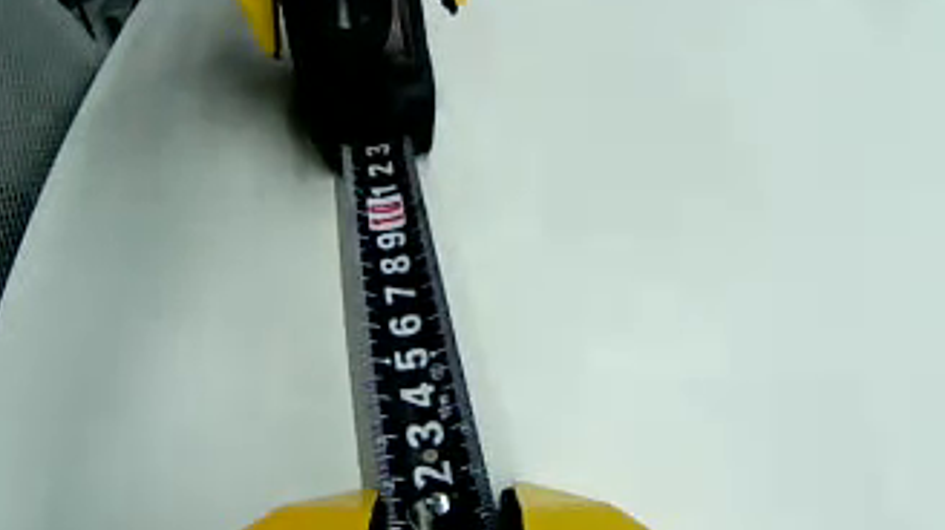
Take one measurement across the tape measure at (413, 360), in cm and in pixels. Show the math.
True size ≈ 2.5 cm
Edges: (356, 373), (457, 351)
Size in the image = √((457 - 356)² + (373 - 351)²) = 103 px
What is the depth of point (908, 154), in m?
0.185
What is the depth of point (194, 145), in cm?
23.0
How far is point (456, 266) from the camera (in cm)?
17.4
